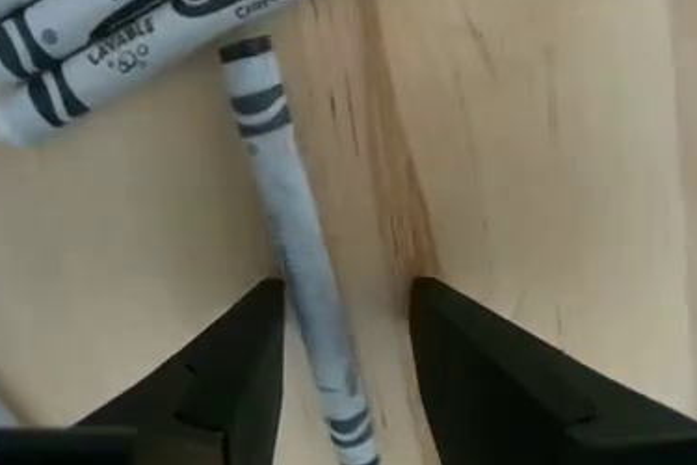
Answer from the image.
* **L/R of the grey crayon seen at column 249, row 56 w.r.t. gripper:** Left
